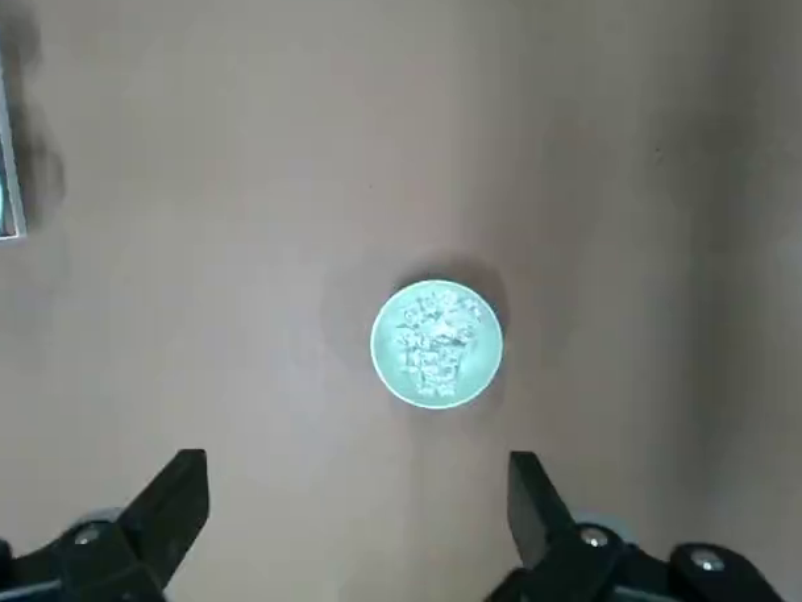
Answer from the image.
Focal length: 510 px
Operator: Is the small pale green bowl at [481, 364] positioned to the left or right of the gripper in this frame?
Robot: Right.
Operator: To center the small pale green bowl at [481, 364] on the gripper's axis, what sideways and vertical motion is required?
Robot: 103 mm right; 77 mm down.
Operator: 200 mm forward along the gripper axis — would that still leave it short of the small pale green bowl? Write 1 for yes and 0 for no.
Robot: 1
